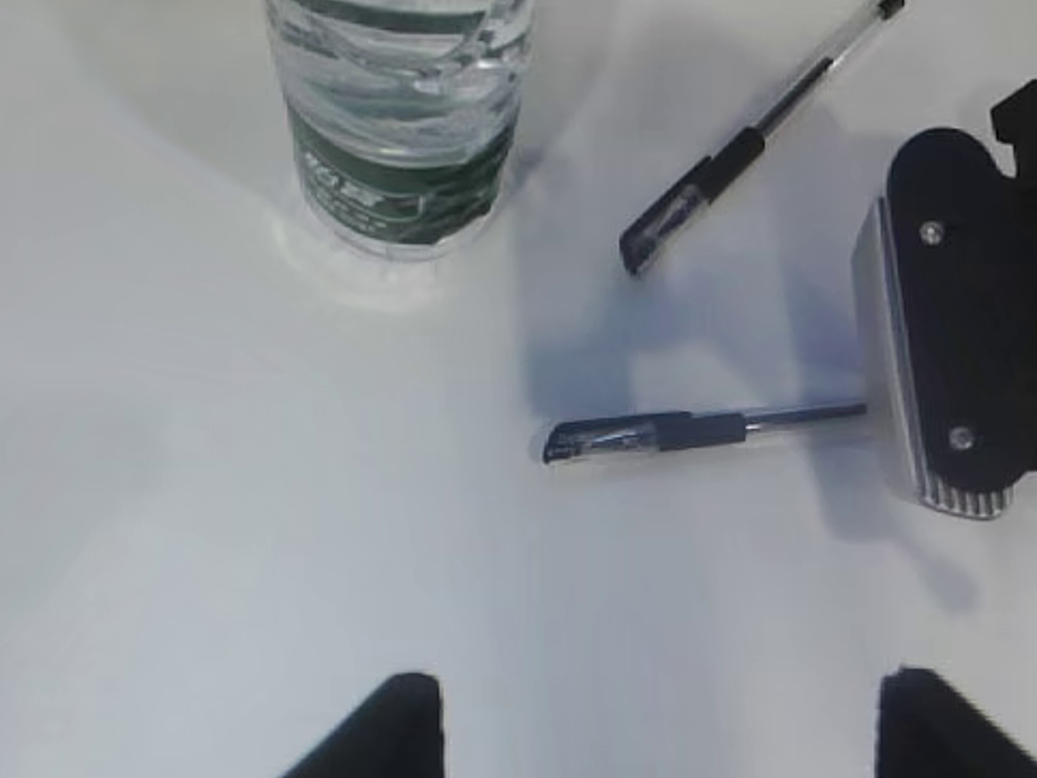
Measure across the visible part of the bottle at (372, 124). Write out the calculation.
Actual size ≈ 5.4 cm
Opposite edges: (292, 124), (515, 124)
Apparent size = 515 - 292 = 223 px
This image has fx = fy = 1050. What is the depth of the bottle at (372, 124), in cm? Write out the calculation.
Distance = focal length × actual size / apparent size = 1050 × 5.4 / 223 = 25.4 cm
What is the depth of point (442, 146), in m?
0.255
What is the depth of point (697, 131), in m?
0.369
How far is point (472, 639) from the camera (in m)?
0.326
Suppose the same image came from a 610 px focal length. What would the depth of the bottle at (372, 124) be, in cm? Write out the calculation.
Distance = focal length × actual size / apparent size = 610 × 5.4 / 223 = 14.8 cm
